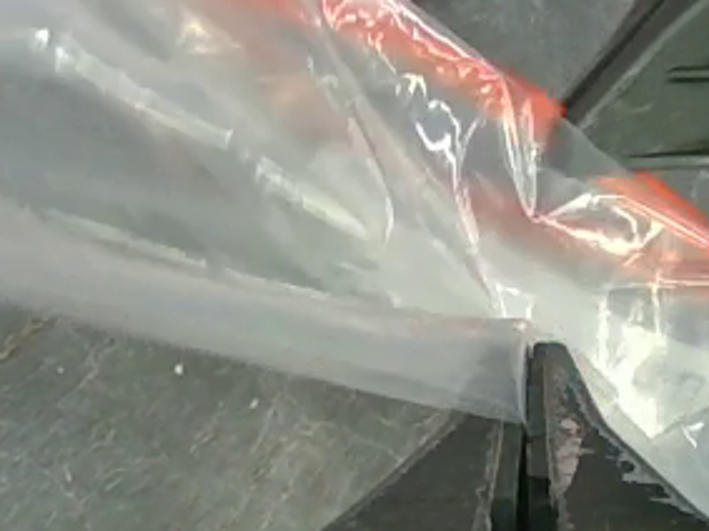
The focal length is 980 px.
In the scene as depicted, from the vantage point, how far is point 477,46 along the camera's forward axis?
1.465ft

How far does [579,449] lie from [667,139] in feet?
0.528

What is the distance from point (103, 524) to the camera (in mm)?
277

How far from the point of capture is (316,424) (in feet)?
1.064

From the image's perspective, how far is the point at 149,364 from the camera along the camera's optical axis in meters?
0.301

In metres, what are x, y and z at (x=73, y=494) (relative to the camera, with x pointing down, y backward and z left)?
(0.060, -0.276, 0.072)

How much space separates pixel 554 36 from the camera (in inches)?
19.18

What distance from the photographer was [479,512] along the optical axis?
8.4 cm

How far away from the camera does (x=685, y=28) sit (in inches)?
9.08

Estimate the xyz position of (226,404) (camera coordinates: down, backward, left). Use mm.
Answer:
(42, -310, 37)

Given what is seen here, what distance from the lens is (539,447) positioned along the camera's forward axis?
10.1cm

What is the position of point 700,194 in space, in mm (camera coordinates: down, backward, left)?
(-39, -513, -188)

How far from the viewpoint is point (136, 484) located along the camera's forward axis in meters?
0.285

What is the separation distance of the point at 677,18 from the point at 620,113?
28 mm
